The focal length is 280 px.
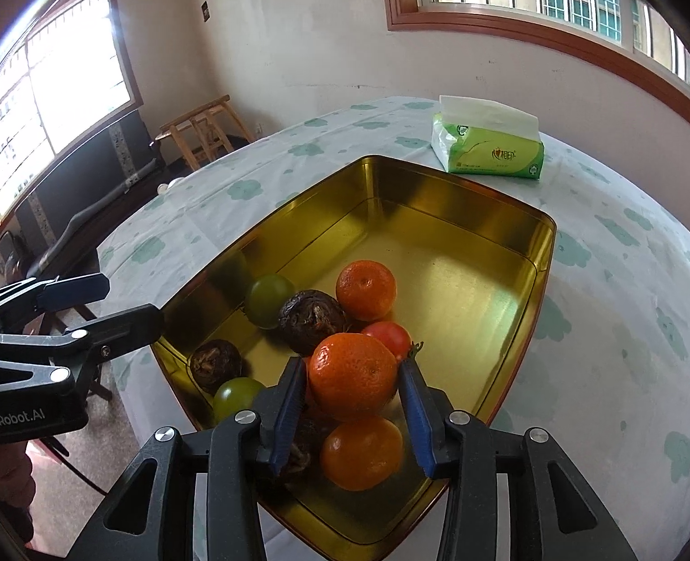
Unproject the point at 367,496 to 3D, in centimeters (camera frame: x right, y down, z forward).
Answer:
(1.1, 10.9, 10.8)

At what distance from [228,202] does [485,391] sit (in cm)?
33.4

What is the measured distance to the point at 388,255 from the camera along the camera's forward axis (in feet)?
0.709

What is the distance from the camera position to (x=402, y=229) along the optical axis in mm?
234

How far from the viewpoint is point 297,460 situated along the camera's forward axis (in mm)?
100

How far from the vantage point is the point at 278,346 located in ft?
0.575

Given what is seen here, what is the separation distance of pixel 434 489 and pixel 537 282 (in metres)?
0.151

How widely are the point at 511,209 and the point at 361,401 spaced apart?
17.6 cm

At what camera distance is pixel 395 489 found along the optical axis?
0.358ft

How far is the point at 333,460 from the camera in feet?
0.335

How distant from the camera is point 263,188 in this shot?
32.3cm

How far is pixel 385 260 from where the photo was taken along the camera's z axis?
213mm

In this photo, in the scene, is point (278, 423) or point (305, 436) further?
point (305, 436)

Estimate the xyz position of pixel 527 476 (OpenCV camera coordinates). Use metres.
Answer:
(0.048, 0.051, 0.047)

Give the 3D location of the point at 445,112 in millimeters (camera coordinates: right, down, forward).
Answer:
(114, -197, 263)

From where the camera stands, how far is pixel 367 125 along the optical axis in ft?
1.457

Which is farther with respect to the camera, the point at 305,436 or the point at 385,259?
the point at 385,259

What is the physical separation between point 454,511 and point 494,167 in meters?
0.336

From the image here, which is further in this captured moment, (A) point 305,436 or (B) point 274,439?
(A) point 305,436

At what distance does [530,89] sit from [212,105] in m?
1.377

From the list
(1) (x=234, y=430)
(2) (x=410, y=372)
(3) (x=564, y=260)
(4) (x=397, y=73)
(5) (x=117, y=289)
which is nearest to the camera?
(1) (x=234, y=430)

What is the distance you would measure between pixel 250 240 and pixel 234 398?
0.105 metres

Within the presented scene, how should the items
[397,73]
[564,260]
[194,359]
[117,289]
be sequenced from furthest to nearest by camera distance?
[397,73]
[117,289]
[564,260]
[194,359]
